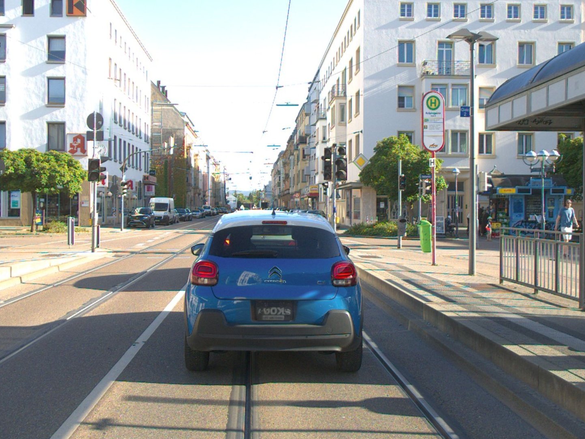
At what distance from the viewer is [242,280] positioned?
584cm

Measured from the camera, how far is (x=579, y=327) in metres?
6.95

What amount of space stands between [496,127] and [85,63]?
4384cm

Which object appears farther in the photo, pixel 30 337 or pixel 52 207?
pixel 52 207

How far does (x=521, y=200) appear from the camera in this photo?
129 feet

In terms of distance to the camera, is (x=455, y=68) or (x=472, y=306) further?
(x=455, y=68)

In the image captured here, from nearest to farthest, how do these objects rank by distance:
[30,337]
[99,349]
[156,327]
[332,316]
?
[332,316] → [99,349] → [30,337] → [156,327]

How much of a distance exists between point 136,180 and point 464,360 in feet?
182

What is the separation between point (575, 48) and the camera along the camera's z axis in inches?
268

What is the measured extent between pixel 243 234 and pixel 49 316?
4.50m

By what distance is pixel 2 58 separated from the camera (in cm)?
4719

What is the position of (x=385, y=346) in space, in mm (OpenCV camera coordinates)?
(1076, 1401, 7621)

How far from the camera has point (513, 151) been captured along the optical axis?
49.1 metres

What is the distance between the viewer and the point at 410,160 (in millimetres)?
39129

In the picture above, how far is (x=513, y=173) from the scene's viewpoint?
49.2 meters

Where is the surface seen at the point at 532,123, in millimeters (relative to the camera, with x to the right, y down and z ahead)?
(3092, -1181, 8512)

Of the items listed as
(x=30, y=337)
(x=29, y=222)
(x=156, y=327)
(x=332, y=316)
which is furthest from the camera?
(x=29, y=222)

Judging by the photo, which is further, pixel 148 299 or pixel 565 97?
pixel 148 299

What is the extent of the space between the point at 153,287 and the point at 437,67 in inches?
1588

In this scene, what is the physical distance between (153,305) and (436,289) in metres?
4.36

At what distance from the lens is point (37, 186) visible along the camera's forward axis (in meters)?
38.1

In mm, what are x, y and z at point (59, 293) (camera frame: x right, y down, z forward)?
(-4225, 1271, 11770)

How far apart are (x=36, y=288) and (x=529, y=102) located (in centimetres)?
945
